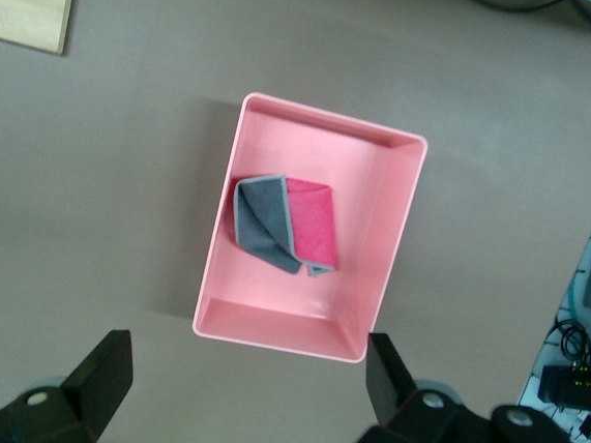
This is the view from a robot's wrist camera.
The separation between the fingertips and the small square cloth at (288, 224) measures 0.42m.
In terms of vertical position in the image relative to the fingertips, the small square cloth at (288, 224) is further up.
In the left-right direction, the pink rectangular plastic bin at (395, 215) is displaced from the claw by 0.18m to the right.
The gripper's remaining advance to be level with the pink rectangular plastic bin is 0.39m.
